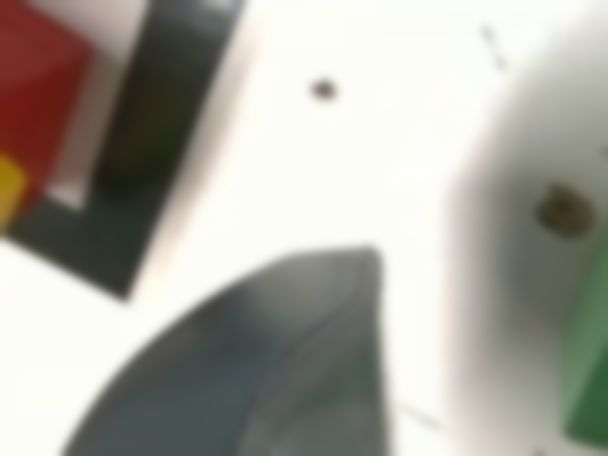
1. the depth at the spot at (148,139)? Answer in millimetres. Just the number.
202
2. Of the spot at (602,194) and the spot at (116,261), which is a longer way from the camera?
spot at (116,261)
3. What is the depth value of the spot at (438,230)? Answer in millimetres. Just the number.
193
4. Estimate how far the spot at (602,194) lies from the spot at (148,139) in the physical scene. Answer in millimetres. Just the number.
98
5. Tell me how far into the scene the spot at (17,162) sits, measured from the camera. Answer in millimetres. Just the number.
184
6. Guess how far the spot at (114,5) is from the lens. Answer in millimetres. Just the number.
191
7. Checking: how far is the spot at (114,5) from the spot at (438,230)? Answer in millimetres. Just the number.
82
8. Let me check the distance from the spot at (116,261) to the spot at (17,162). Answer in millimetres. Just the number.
42
